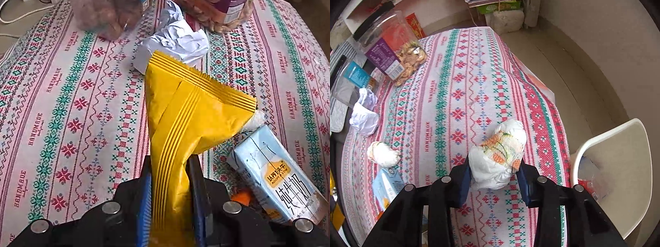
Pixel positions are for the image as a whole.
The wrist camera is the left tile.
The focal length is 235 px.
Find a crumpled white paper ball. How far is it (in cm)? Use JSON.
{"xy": [176, 41], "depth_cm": 23.8}
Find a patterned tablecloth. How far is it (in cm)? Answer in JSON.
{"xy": [54, 113], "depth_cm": 24.8}
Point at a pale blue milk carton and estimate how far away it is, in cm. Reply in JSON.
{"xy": [279, 177], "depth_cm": 20.3}
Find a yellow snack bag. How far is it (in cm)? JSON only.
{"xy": [187, 128], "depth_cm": 11.3}
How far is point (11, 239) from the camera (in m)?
0.170
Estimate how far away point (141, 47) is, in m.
0.250
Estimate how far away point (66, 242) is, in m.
0.062
